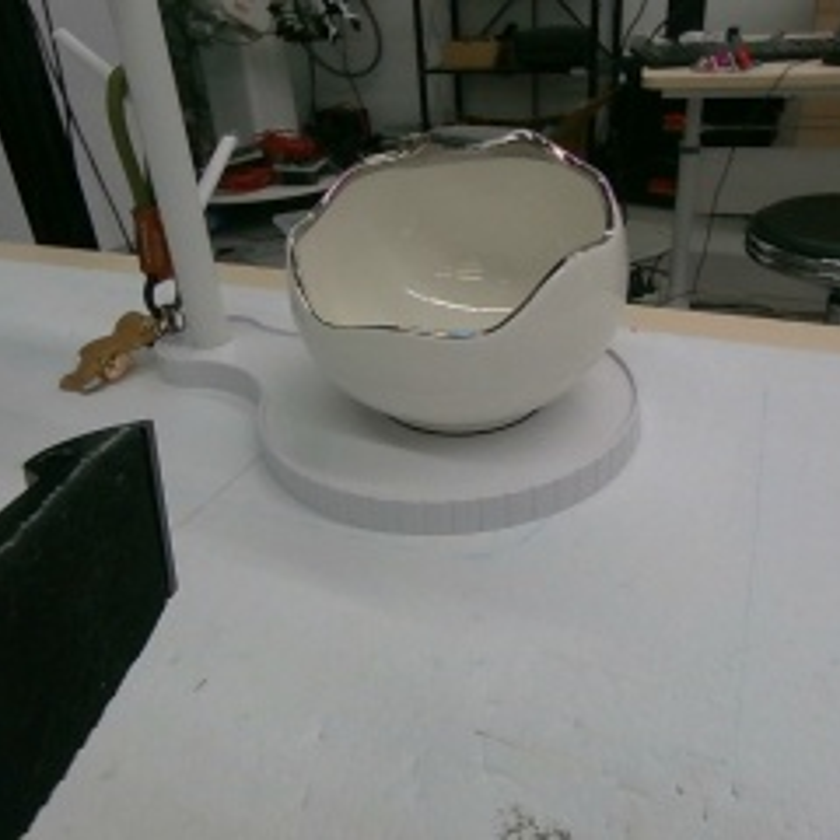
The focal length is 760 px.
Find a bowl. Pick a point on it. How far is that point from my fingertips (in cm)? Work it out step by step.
Where the fingertips would meet: pixel (506, 478), depth ≈ 11.2 cm
Bowl: pixel (456, 250), depth ≈ 33.4 cm
Forward = object depth − fingertip depth = 33.4 − 11.2 = 22.2 cm
Right of the fingertips ≈ -0.4 cm
Down from the fingertips ≈ -8.4 cm
Total distance = √(forward² + right² + down²) = √(22.2² + (-0.4)² + (-8.4)²) = 23.7 cm
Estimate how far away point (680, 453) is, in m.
0.311
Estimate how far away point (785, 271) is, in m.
1.122
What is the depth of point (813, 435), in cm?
31.4
